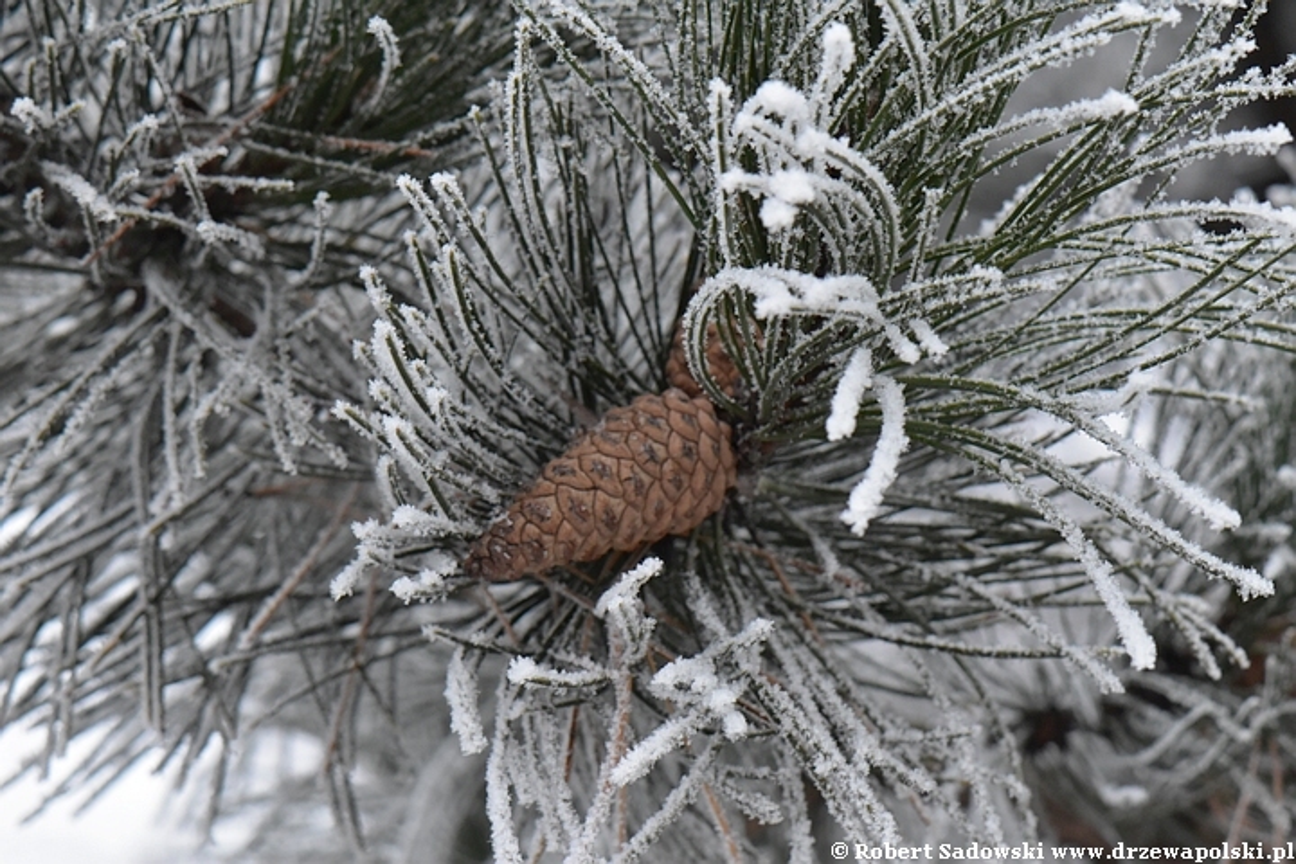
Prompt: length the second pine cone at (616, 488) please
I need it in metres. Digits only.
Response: 0.065

